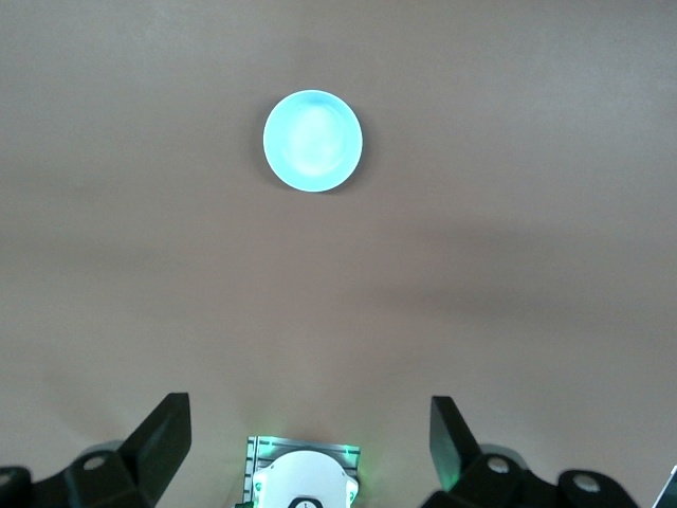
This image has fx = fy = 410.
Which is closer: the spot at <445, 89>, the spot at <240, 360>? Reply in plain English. The spot at <445, 89> is nearer the lens.
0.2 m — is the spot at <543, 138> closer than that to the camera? no
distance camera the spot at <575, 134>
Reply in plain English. About 0.537 m from the camera.
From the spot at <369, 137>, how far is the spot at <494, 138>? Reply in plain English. The distance is about 0.165 m.
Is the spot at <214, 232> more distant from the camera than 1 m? no
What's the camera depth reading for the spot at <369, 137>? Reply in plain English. Looks like 0.537 m.
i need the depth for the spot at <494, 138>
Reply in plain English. The depth is 0.538 m.
